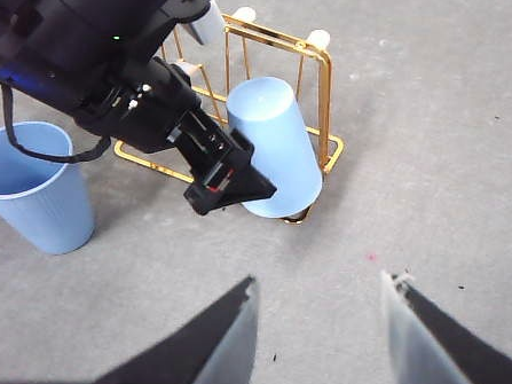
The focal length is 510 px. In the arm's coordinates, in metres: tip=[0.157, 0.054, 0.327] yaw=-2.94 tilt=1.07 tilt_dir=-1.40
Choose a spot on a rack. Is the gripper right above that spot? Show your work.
Rack: at (288, 42)
Spot straight below the gripper: below the picture
Gap right in the picture ≈ -0.027 m
Gap up in the picture ≈ 0.298 m
Picture right, in the arm's axes = (cos(yaw), sin(yaw)) = (cos(-2.94), sin(-2.94)) = (-0.980, -0.200)
Picture up, in the arm's axes = (-sin(yaw), cos(yaw)) = (0.200, -0.980)
Move = gap right × picture right + gap up × picture up = -0.027 × (-0.980, -0.200) + 0.298 × (0.200, -0.980) = (0.086, -0.287) m
Goal = tip + move = (0.157, 0.054) + (0.086, -0.287) = (0.243, -0.233) m
Length of the move = √(0.086² + (-0.287)²) = 0.300 m
Lined up (within 0.02 m)? 0.300 ≥ 0.02, so no
